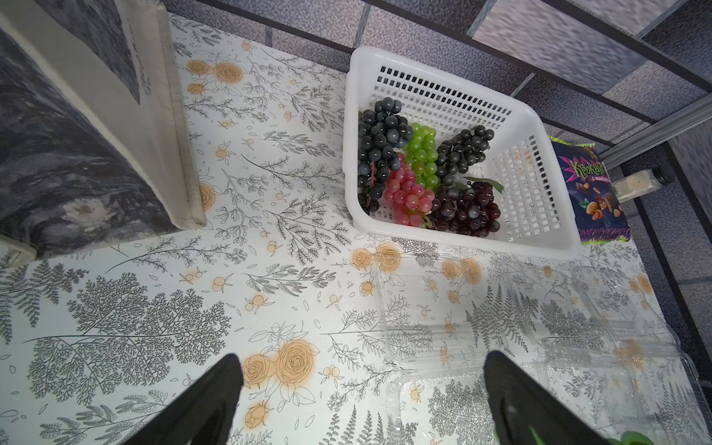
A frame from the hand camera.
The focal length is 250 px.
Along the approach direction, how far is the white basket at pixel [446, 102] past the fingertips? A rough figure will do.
40 cm.
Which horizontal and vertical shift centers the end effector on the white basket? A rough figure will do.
Right 15 cm, up 6 cm.
